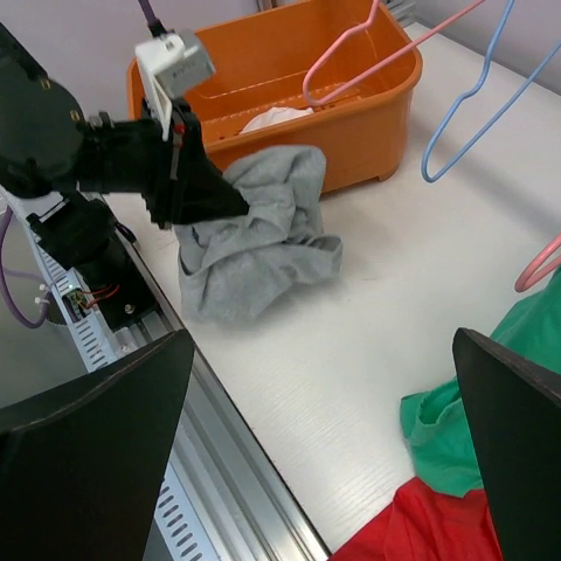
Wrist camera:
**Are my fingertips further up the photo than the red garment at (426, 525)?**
yes

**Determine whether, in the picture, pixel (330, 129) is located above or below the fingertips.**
above

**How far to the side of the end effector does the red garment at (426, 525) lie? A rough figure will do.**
right: 0.10 m

